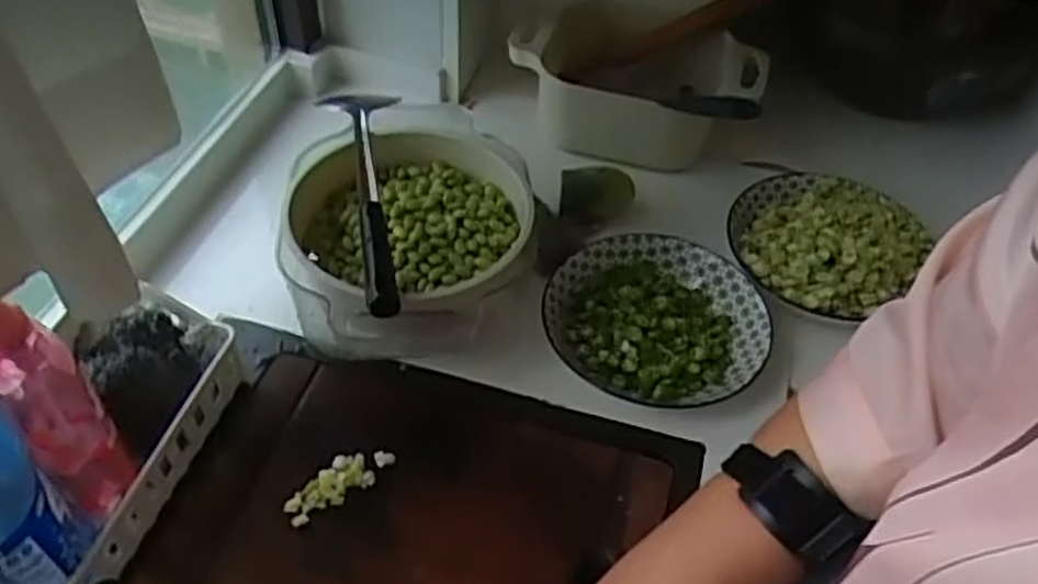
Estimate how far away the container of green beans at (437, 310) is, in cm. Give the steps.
Opposite edges: (277, 232), (534, 232)
Physical size ≈ 23.7 cm
Size in the image = 534 - 277 = 257 px
Focal length ≈ 830 px
Depth = focal length × physical size / size in the image = 830 × 23.7 / 257 = 76.5 cm
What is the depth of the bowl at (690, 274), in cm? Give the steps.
Opposite edges: (542, 319), (772, 321)
Physical size ≈ 21.3 cm
Size in the image = √((772 - 542)² + (321 - 319)²) = 230 px
Depth = focal length × physical size / size in the image = 830 × 21.3 / 230 = 76.9 cm
